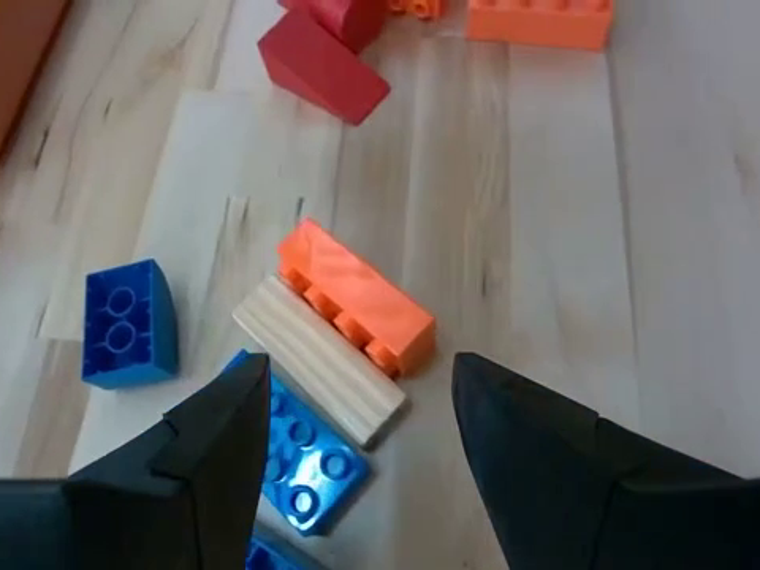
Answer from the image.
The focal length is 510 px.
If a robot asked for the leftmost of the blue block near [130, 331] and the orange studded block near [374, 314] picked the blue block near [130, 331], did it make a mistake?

no

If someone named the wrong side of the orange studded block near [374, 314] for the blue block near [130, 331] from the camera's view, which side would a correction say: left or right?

left

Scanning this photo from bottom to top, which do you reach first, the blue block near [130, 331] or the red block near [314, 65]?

the blue block

